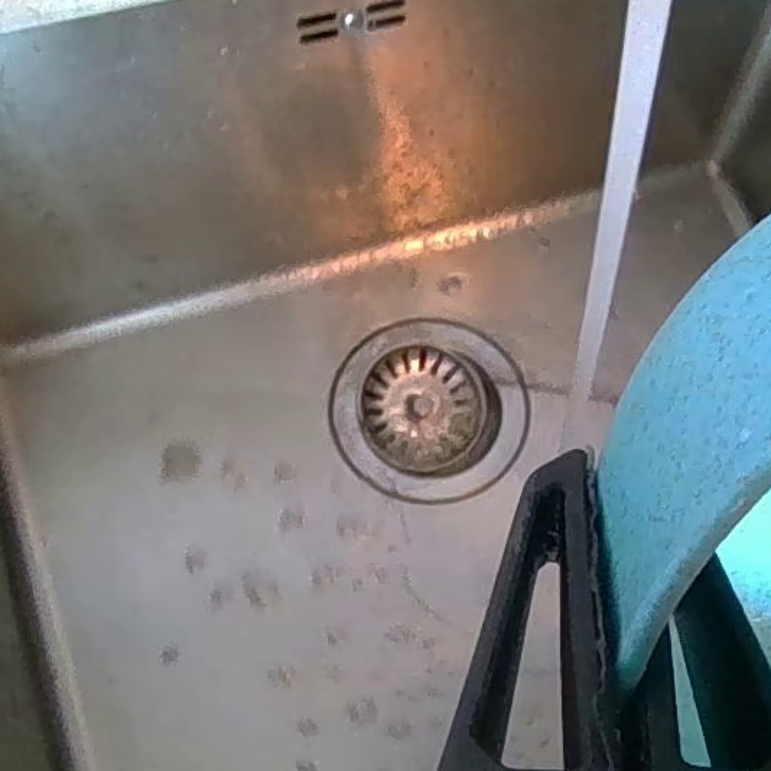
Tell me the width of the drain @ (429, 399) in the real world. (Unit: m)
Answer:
0.114 m
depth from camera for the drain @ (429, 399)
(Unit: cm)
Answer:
55.3 cm
